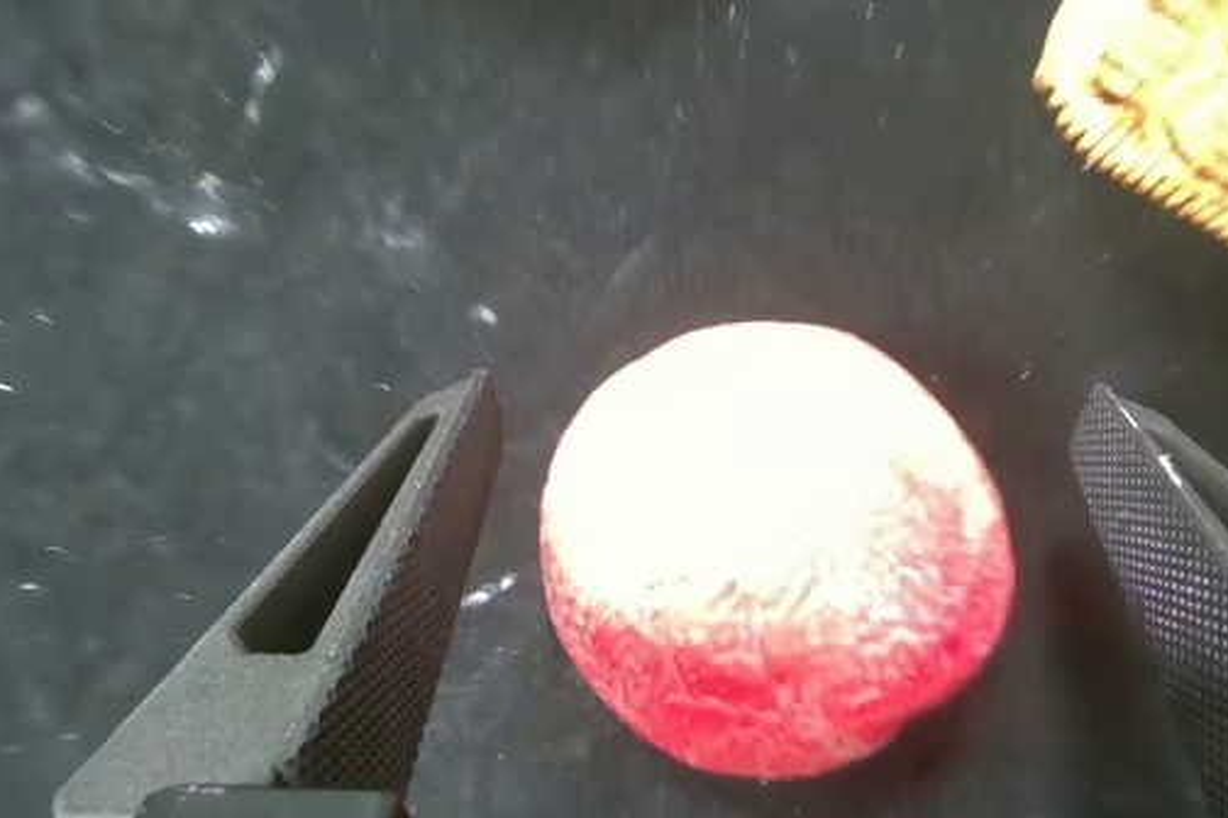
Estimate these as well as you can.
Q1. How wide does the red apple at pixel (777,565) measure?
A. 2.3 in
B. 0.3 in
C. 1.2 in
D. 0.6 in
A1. A

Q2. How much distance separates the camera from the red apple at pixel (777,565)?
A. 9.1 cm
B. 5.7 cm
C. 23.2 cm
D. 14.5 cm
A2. A

